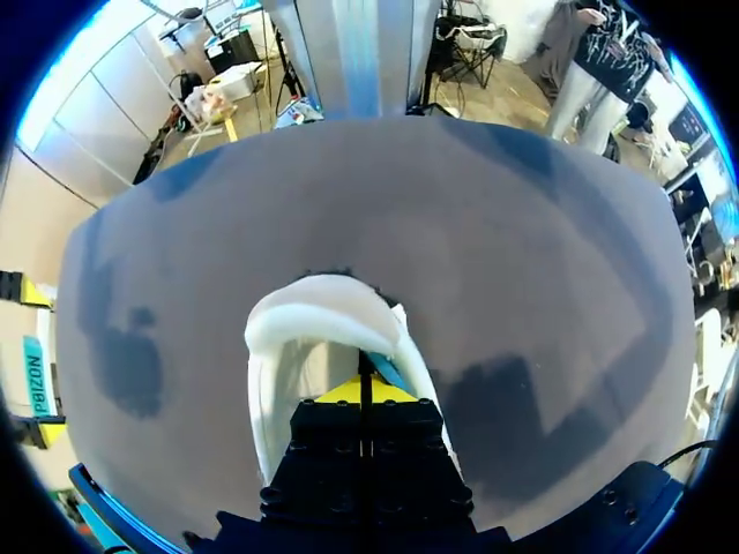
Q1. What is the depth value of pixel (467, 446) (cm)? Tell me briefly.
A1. About 15.5cm.

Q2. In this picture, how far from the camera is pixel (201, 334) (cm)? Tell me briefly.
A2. Close to 18.8cm.

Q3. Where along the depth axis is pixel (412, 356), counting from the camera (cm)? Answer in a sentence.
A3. It's 11.5cm away.

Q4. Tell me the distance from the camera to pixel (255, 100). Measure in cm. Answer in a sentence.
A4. Pixel (255, 100) sits about 139.3cm away.

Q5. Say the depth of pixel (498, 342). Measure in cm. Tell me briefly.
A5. 17.5cm.

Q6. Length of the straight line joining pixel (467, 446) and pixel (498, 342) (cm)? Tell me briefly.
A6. About 9.1cm apart.

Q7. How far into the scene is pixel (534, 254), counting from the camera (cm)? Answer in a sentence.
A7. The camera is 19.1cm from pixel (534, 254).

